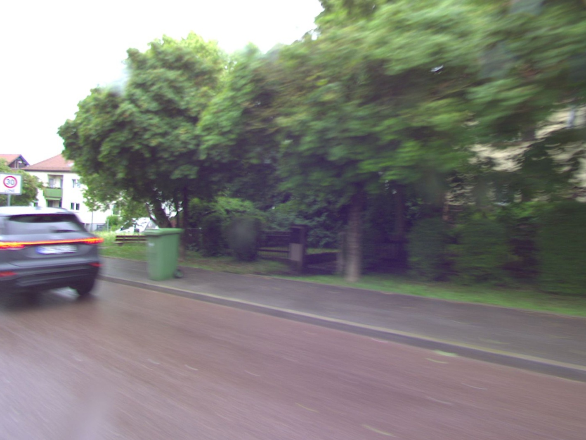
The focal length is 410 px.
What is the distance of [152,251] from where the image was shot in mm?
8546

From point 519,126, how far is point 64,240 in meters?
6.43

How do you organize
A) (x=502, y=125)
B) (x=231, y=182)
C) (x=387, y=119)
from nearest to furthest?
(x=502, y=125) → (x=387, y=119) → (x=231, y=182)

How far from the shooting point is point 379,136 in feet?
24.6

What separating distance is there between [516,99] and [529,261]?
225 inches

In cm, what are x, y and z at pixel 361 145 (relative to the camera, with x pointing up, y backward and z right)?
(129, -736, 122)

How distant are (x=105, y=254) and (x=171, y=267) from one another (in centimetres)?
253

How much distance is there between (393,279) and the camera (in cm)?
989

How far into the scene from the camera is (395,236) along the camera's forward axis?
11520 mm

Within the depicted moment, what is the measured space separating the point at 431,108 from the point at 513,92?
1.20m

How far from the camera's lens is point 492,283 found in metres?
8.44

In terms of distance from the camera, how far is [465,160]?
631 cm

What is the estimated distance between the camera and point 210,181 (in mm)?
10921

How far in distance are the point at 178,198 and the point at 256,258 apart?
11.4ft

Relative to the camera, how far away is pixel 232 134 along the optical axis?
26.8 ft

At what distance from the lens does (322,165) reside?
826 centimetres

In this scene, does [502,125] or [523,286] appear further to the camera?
[523,286]

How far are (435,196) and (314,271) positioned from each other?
4.28m

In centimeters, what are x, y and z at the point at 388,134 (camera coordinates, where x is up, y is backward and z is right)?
(149, -734, 170)

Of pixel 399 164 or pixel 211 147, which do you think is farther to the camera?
pixel 211 147

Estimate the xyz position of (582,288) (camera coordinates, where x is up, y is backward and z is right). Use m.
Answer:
(-1.20, -7.61, 5.23)

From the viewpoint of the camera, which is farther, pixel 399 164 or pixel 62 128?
pixel 62 128

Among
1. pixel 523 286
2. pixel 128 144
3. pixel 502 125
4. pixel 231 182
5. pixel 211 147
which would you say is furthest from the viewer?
pixel 231 182
